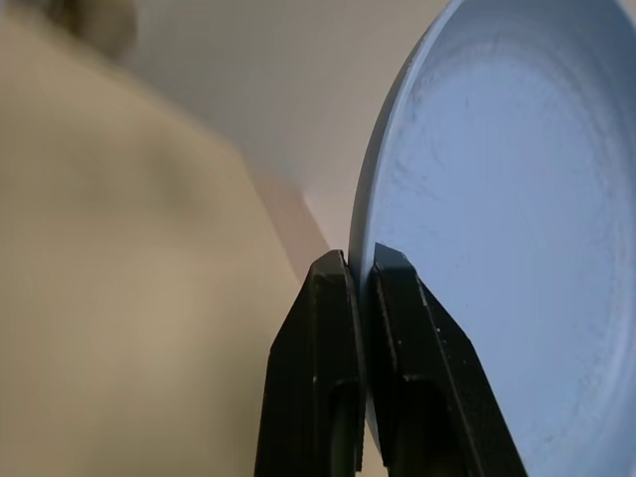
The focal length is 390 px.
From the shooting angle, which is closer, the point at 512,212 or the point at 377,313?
the point at 377,313

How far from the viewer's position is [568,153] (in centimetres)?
16.3

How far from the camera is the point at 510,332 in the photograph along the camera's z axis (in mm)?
143

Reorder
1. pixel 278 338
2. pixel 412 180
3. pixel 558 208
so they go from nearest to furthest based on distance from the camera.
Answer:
pixel 278 338 < pixel 412 180 < pixel 558 208

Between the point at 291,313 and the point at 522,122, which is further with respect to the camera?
the point at 522,122

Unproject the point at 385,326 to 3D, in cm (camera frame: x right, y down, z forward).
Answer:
(1.3, 1.5, 6.8)

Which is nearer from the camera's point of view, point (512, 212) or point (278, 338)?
point (278, 338)

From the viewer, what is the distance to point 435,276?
0.395 feet

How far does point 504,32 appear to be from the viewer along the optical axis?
13.2cm

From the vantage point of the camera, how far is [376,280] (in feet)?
0.252

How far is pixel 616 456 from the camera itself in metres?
0.165

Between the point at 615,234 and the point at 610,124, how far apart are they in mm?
50

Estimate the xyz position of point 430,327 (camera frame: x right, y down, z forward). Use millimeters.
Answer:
(20, 15, 68)

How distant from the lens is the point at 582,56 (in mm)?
155

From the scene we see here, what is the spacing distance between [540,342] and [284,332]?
13.0 centimetres

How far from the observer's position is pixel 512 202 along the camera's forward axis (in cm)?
14.3

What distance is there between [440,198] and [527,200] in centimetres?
4.9

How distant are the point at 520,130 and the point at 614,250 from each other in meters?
0.087

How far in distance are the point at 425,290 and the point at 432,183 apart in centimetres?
5.5

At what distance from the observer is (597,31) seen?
0.490 ft

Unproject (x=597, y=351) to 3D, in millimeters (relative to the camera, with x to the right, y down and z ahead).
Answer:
(128, 51, 175)

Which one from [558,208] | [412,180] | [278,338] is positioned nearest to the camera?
[278,338]

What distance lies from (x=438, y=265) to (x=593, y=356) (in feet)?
0.364
